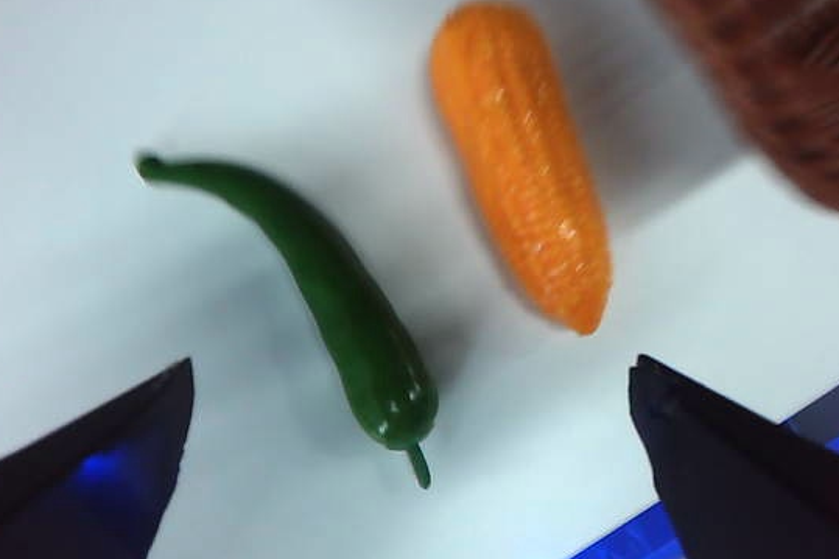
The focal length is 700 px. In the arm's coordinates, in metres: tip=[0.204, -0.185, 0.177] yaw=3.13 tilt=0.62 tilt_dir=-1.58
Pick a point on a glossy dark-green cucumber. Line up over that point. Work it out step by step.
Glossy dark-green cucumber: at (318, 291)
Going straight down, the gripper lands at: (415, 404)
Gap right in the image: about -0.036 m
Gap up in the image: about 0.042 m
Image right, in the arm's axes = (cos(yaw), sin(yaw)) = (cos(3.13), sin(3.13)) = (-1.000, 0.012)
Image up, in the arm's axes = (-sin(yaw), cos(yaw)) = (-0.012, -1.000)
Move = gap right * image right + gap up * image up = -0.036 * (-1.000, 0.012) + 0.042 * (-0.012, -1.000) = (0.035, -0.042) m
Target = tip + move = (0.204, -0.185) + (0.035, -0.042) = (0.239, -0.227) m
Distance to move = sqrt(0.035^2 + (-0.042)^2) = 0.055 m
Lined up already (within 0.02 m)? 0.055 >= 0.02, so no
